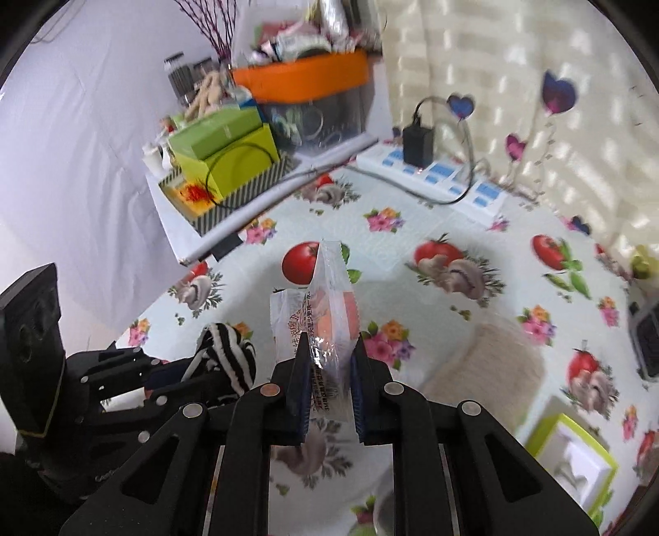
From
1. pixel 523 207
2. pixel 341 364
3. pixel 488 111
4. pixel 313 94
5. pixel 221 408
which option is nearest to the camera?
pixel 221 408

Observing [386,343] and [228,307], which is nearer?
[386,343]

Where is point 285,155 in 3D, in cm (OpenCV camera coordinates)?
(-8.4, -24.2, 45.9)

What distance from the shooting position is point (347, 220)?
13.83 inches

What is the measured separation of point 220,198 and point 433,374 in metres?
0.452

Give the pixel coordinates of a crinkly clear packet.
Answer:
(329, 305)

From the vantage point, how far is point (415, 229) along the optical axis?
1.055 feet

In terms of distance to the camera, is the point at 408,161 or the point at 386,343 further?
the point at 408,161

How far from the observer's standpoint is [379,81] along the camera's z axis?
0.403 metres

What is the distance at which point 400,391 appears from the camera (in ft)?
0.247

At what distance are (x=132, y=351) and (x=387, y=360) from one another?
0.223 m

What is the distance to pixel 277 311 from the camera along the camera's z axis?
6.06 inches

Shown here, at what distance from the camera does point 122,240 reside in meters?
0.823

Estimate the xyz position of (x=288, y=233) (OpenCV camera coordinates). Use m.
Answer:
(-0.056, -0.061, 0.355)

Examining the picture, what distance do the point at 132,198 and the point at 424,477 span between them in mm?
1162

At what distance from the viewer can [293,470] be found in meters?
0.180

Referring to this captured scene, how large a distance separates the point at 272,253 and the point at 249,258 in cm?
3.5

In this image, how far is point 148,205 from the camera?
2.758ft
